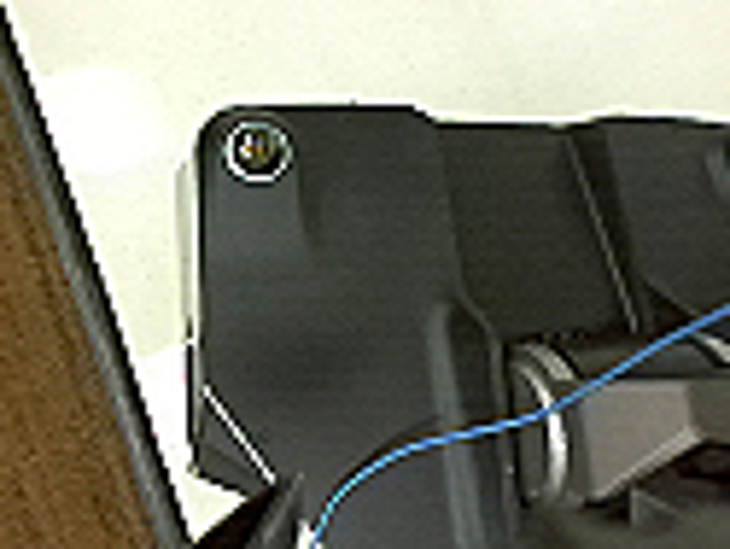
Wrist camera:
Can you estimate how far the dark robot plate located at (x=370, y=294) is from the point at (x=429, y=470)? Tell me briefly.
14.6 cm or so.
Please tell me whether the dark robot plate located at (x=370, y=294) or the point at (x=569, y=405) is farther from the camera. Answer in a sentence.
The dark robot plate located at (x=370, y=294) is farther.
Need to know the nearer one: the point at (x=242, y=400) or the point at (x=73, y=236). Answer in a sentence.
The point at (x=242, y=400) is closer.
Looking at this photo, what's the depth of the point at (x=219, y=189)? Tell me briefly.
Looks like 44.4 cm.
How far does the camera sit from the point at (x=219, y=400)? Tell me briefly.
Roughly 40.5 cm from the viewpoint.
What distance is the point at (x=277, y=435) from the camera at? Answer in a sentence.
The camera is 40.3 cm from the point at (x=277, y=435).
